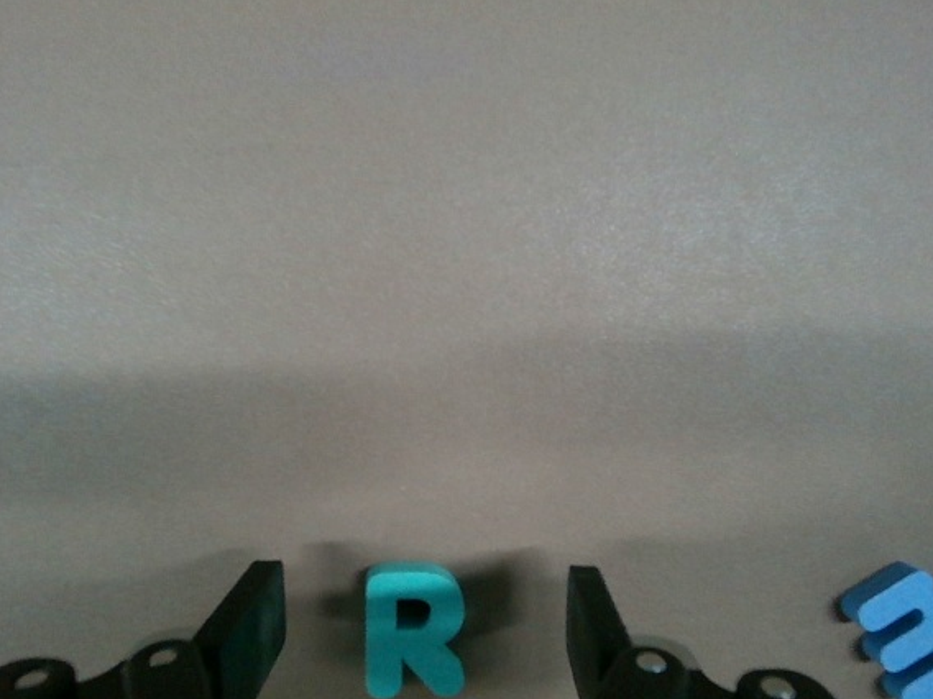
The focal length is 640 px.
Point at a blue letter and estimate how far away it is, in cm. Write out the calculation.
Location: (399, 640)
Edges: (415, 563), (415, 673)
Apparent size = 673 - 563 = 110 px
Physical size: about 2.9 cm
Distance = focal length * physical size / apparent size = 640 * 2.9 / 110 = 16.9 cm
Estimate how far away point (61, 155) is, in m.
0.156
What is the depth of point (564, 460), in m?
0.172
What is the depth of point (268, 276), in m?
0.162
